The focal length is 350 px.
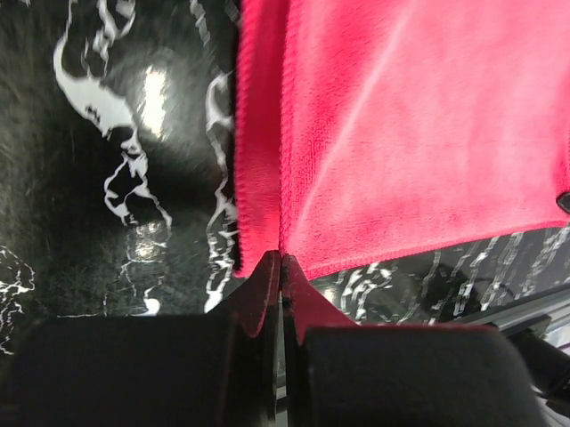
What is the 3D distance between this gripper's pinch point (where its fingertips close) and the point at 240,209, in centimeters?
3.9

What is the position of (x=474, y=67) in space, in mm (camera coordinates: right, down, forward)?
(117, -93, 213)

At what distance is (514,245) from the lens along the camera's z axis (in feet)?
1.25

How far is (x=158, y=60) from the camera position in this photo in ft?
0.43

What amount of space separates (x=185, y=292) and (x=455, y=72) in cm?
20.1

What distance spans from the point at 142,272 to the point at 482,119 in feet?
0.76

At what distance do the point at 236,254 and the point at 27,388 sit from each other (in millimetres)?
159

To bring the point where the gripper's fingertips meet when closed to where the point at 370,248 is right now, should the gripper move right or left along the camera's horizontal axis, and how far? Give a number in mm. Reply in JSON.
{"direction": "right", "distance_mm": 53}

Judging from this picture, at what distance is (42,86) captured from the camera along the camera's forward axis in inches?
4.63

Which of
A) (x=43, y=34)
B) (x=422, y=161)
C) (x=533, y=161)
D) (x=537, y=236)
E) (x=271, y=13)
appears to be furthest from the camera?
(x=537, y=236)

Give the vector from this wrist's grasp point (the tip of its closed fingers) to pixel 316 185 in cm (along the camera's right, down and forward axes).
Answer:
(1.7, -3.5, 2.7)

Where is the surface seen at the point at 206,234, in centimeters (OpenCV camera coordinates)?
(-4.0, 0.9, 17.4)

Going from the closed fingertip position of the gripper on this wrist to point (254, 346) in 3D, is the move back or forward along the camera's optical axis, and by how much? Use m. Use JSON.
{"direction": "back", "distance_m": 0.094}

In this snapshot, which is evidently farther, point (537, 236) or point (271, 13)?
point (537, 236)

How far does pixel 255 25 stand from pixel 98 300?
14.0cm

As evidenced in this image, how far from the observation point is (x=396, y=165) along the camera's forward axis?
0.21 m

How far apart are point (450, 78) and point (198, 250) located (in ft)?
0.58

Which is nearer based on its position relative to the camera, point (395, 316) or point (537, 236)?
point (395, 316)

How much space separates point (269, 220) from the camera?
7.05 inches

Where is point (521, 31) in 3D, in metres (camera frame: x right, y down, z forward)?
(0.152, -0.120, 0.222)

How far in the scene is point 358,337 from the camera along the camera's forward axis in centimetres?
3.3

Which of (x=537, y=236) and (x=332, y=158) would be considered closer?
(x=332, y=158)

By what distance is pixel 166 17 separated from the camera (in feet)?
0.42

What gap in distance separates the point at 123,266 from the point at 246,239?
0.06 meters

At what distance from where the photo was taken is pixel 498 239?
1.168 feet

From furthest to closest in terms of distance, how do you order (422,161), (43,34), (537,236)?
(537,236), (422,161), (43,34)

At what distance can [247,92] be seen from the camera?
15.2 cm
